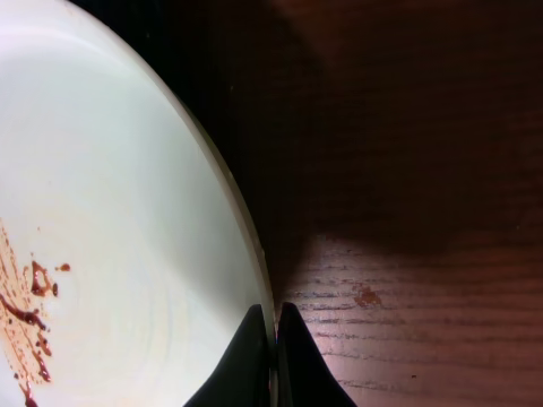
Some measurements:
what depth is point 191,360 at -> Around 0.114 m.
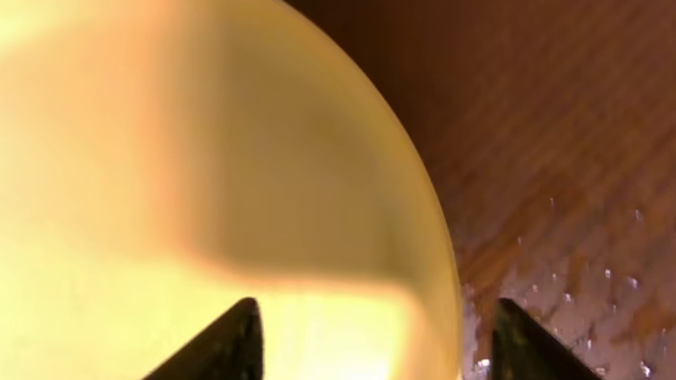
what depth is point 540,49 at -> Around 0.131 m.
